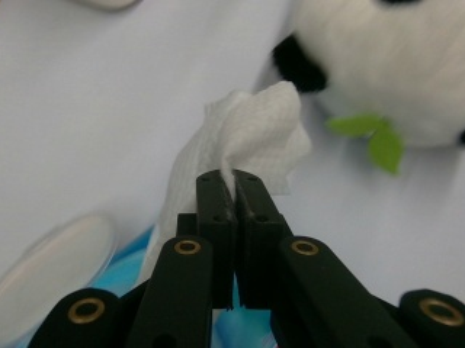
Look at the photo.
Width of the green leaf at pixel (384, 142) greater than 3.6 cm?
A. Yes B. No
B. No
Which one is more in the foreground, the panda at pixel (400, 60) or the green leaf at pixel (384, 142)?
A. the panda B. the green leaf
A. the panda
